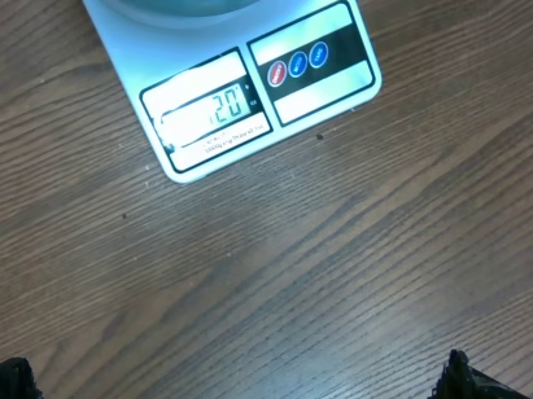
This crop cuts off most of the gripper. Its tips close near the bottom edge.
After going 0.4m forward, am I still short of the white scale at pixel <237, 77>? No
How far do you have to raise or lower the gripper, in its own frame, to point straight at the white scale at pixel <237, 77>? Up 0.045m
